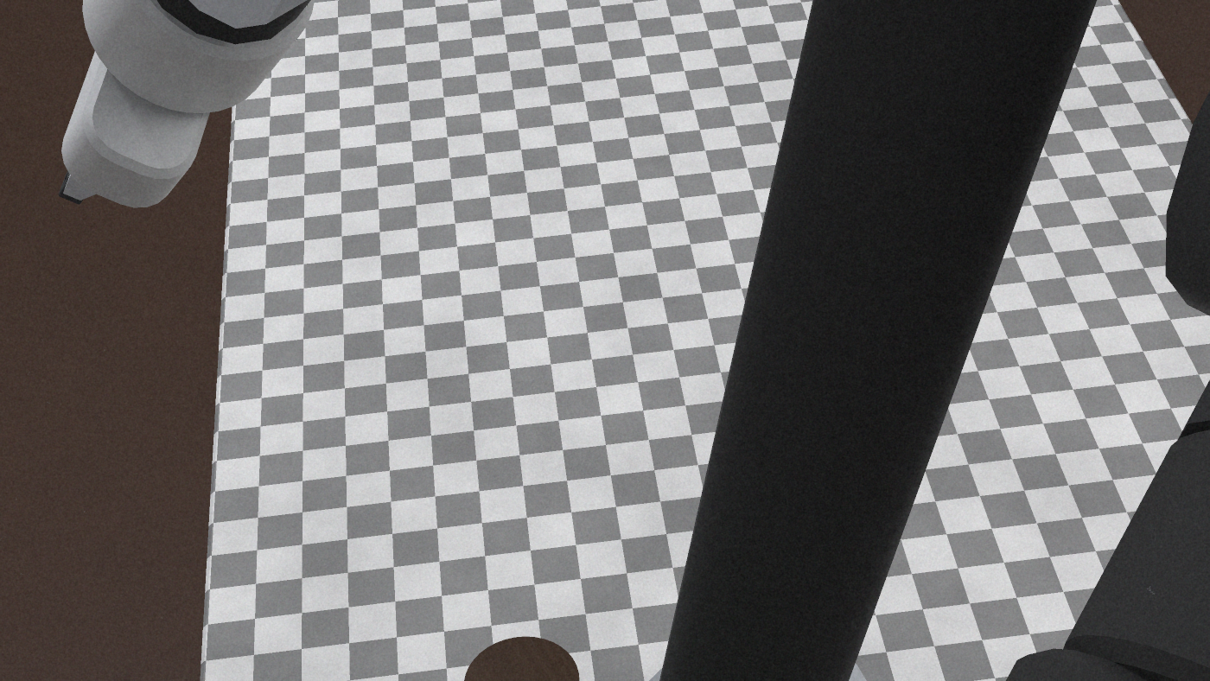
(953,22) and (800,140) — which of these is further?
(800,140)

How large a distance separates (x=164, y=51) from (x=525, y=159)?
53.7cm

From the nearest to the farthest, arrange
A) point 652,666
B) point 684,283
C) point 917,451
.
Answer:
point 917,451 → point 652,666 → point 684,283

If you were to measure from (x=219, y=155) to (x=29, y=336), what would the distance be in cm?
37.4

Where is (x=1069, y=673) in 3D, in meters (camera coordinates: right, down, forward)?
(0.077, 0.055, 0.324)

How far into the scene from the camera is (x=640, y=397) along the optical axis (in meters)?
1.02

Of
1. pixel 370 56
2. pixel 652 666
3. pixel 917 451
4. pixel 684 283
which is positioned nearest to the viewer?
pixel 917 451

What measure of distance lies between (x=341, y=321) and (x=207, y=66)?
0.42 meters

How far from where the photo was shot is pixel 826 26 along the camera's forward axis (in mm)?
438

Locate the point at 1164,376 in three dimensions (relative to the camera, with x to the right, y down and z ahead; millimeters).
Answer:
(292, 19, 1013)

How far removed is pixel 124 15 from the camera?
2.169 feet

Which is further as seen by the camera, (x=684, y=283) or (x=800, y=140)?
(x=684, y=283)

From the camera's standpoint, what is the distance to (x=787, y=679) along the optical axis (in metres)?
0.61

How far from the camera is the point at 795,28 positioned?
128.3cm

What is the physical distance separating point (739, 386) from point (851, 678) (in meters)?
0.20

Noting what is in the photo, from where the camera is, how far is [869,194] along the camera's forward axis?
0.45 metres

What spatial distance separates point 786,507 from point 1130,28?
0.81 metres

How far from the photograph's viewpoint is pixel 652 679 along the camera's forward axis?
711 mm

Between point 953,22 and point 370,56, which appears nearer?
point 953,22

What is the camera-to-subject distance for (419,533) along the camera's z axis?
3.144 ft

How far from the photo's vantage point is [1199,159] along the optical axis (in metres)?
0.36

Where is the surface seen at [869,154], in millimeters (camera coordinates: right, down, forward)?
(60, -43, 445)

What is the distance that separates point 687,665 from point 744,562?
7.2 centimetres
